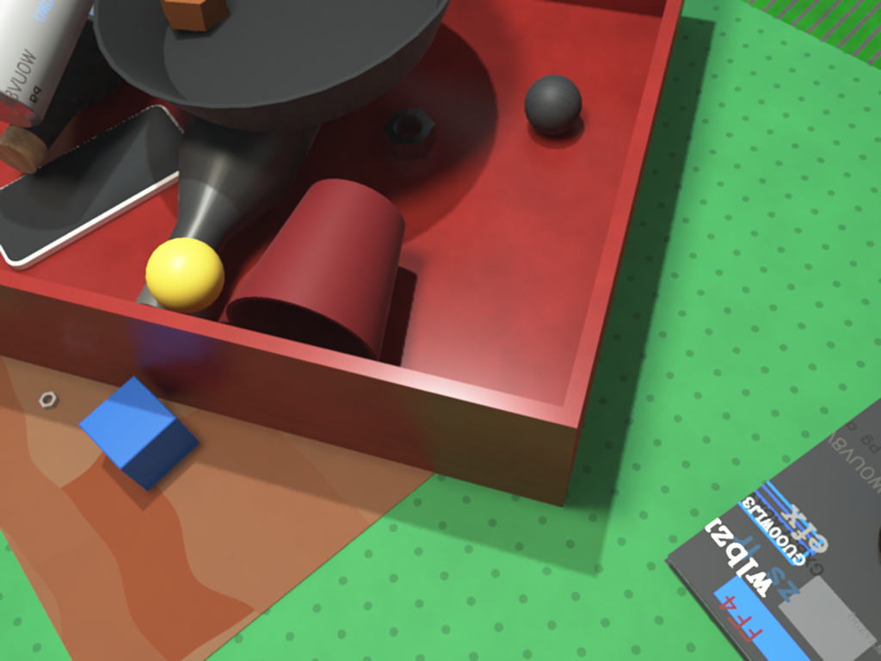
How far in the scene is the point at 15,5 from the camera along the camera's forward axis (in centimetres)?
49.2

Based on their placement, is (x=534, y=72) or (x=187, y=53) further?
(x=534, y=72)

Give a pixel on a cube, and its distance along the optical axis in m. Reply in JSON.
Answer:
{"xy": [139, 434], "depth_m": 0.464}

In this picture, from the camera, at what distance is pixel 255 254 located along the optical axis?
563 millimetres

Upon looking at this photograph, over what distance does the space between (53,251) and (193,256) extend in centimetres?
17.3

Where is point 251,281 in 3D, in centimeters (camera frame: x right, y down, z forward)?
(-10.3, -2.7, 45.6)

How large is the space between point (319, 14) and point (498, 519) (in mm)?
342

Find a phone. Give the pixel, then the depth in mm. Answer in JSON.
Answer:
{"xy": [89, 186], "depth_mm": 592}

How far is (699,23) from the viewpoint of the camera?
636 mm

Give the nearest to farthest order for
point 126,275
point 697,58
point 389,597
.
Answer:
point 389,597, point 126,275, point 697,58

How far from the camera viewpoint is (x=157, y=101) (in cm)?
63.7

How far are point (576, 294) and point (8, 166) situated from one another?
1.400ft

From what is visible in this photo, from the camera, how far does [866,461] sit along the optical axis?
45.4 centimetres

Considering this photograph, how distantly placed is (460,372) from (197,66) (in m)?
0.26

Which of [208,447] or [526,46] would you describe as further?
[526,46]

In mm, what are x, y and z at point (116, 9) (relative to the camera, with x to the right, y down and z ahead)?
(-207, -205, 535)

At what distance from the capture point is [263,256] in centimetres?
47.1

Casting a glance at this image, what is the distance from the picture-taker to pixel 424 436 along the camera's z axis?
43.2 centimetres

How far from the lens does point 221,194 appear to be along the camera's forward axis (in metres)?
0.52
